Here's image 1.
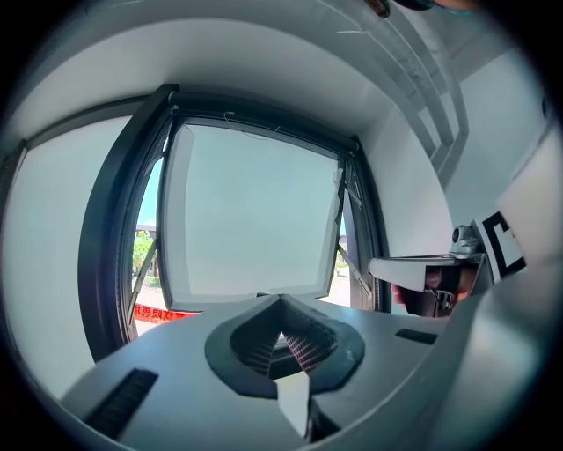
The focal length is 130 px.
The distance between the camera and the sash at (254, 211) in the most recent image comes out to 0.537 m.
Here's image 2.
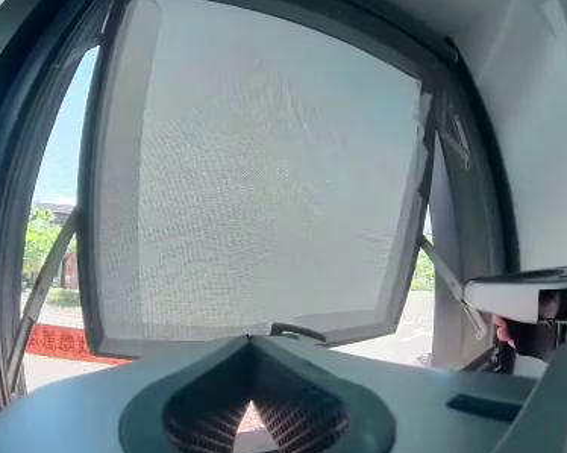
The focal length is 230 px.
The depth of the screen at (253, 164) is 0.444 m.
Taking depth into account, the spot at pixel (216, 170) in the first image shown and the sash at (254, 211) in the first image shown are 0.223 m apart.
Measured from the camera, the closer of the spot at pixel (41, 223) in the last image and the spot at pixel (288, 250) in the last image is the spot at pixel (41, 223) in the last image.
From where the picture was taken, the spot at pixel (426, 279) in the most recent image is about 0.632 m away.
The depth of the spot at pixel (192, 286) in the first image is 0.462 m.
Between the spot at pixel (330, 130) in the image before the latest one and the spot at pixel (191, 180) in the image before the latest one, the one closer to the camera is the spot at pixel (191, 180) in the image before the latest one.
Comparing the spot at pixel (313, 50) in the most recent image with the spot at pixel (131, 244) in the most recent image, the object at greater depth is the spot at pixel (313, 50) in the most recent image.
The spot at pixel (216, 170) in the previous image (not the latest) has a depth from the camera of 0.465 m.
